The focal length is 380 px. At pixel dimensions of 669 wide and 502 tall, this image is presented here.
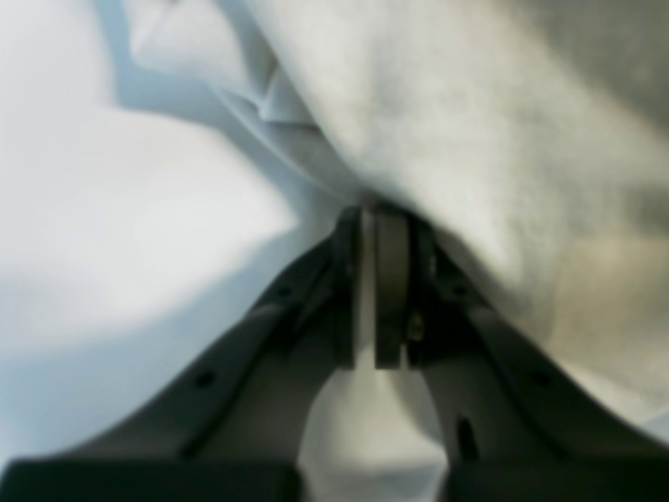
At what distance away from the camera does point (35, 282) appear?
11.3 cm

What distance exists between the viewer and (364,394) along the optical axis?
0.394ft

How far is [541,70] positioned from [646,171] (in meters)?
0.041

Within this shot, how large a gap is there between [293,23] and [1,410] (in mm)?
132

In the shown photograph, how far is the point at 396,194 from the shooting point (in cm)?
10.3

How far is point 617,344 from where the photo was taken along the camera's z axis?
0.107 m

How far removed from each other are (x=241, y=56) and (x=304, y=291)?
0.067 metres

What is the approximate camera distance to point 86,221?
0.373ft

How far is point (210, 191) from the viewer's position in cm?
11.6

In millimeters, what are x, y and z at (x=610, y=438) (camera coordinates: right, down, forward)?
(38, 26, 48)

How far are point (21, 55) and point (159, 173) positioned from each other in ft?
0.152

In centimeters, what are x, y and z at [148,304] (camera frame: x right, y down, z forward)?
(-5.3, 1.5, 11.5)

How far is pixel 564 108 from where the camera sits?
0.095 metres

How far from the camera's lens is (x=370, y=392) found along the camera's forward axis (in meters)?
0.120

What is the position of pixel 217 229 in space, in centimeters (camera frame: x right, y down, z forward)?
(-3.4, -0.6, 11.6)

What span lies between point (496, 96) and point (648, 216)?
0.057 meters

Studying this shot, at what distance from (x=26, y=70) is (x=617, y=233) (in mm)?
172

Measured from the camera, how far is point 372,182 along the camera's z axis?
0.104 metres
